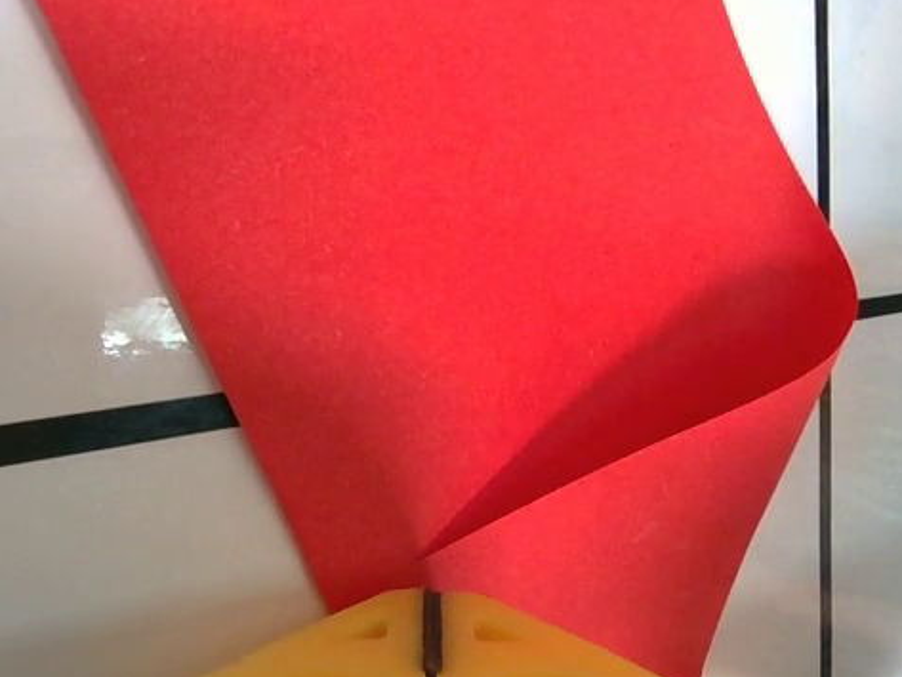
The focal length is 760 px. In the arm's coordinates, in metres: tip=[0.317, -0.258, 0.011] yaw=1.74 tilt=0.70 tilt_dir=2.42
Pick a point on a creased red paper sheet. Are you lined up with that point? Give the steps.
Creased red paper sheet: pixel (445, 218)
Going straight down, the gripper lands at: (416, 620)
Offset right in the image ≈ 0.004 m
Offset up in the image ≈ 0.051 m
Image right, in the arm's axes = (cos(yaw), sin(yaw)) = (cos(1.74), sin(1.74)) = (-0.168, 0.986)
Image up, in the arm's axes = (-sin(yaw), cos(yaw)) = (-0.986, -0.168)
Move = offset right * image right + offset up * image up = 0.004 * (-0.168, 0.986) + 0.051 * (-0.986, -0.168) = (-0.051, -0.005) m
Target = tip + move = (0.317, -0.258) + (-0.051, -0.005) = (0.266, -0.263) m
Length of the move = sqrt((-0.051)^2 + (-0.005)^2) = 0.051 m
Lined up (within 0.02 m)? 0.051 >= 0.02, so no
